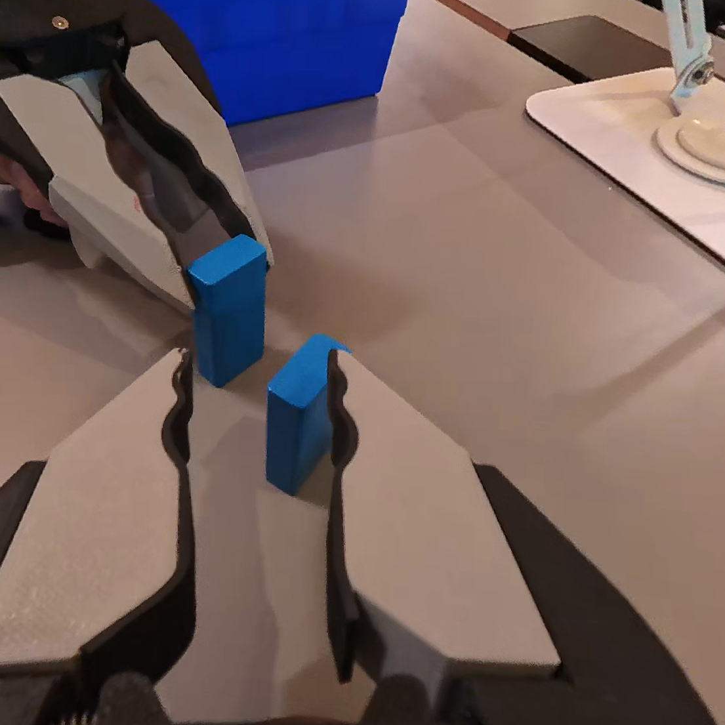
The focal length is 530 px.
farther object (the spot at pixel x=261, y=302 | the white stand @ x=722, y=184)	white stand @ x=722, y=184
distance camera to the spot at pixel x=288, y=29 (centimeters)	34
range the spot at pixel x=497, y=344 to the white stand @ x=722, y=184 (centimeters)	21
nearer of the spot at pixel x=197, y=214 and the spot at pixel x=157, y=253	spot at pixel x=157, y=253
farther from lens, the spot at pixel x=714, y=635 or the spot at pixel x=428, y=609	spot at pixel x=714, y=635
